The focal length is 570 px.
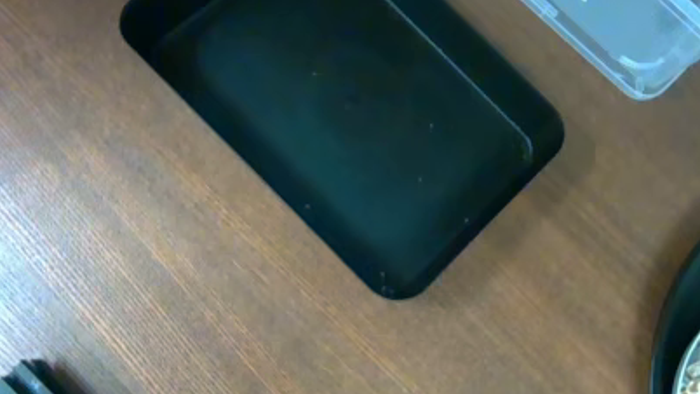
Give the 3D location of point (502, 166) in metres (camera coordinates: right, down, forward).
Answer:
(0.116, -0.023, 0.421)

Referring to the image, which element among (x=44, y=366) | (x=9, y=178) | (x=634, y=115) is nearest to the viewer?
(x=44, y=366)

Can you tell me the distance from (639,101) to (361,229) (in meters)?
0.26

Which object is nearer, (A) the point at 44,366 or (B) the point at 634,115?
(A) the point at 44,366

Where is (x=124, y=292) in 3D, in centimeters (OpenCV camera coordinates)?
(-14.4, 6.2, 38.6)

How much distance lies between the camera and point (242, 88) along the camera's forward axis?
16.84 inches

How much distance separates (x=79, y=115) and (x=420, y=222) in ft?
0.80

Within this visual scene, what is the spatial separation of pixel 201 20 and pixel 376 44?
5.06 inches

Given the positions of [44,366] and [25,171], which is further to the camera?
[25,171]

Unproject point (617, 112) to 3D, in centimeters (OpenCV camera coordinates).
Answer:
(21.8, -7.0, 44.1)

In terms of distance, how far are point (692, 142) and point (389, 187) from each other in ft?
0.85

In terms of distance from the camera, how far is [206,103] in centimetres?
42.3

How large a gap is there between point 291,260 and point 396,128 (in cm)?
12.4

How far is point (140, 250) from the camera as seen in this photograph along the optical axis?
1.292 ft

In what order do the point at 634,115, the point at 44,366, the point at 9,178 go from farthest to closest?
the point at 634,115, the point at 9,178, the point at 44,366

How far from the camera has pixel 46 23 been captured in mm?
433

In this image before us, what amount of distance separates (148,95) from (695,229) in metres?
0.42

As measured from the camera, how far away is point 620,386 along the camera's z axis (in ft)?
1.25

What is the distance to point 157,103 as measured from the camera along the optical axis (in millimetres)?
421

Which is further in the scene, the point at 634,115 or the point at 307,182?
the point at 634,115

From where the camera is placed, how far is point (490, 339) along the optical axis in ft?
1.27

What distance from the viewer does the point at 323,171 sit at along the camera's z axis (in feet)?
1.36

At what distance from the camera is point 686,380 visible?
373 millimetres
